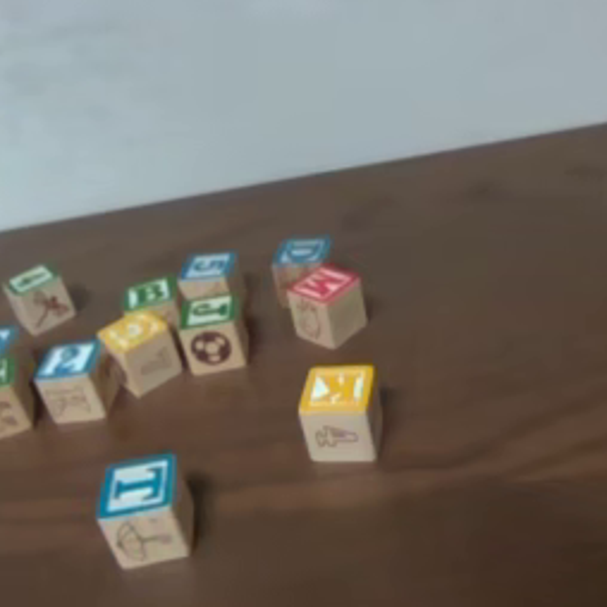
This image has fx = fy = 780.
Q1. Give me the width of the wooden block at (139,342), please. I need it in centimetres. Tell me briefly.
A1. Looks like 3.0 cm.

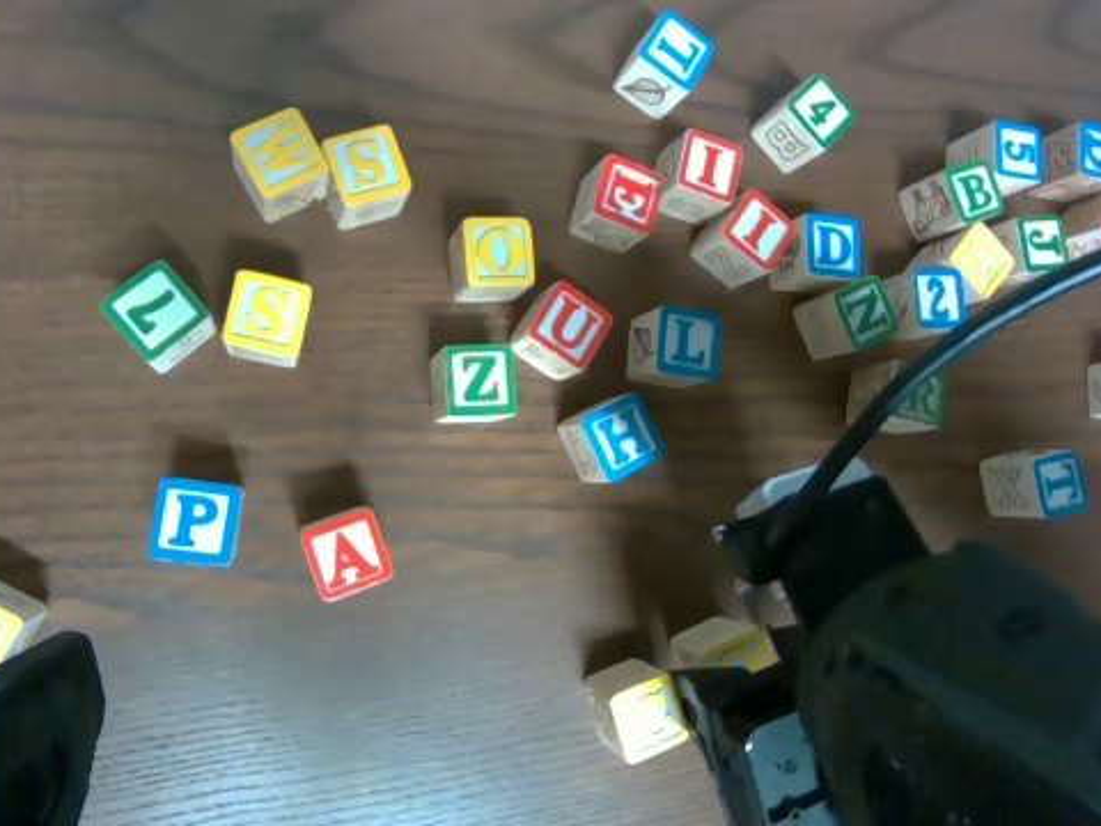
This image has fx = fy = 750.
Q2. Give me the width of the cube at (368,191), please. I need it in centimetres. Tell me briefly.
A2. Looks like 3.3 cm.

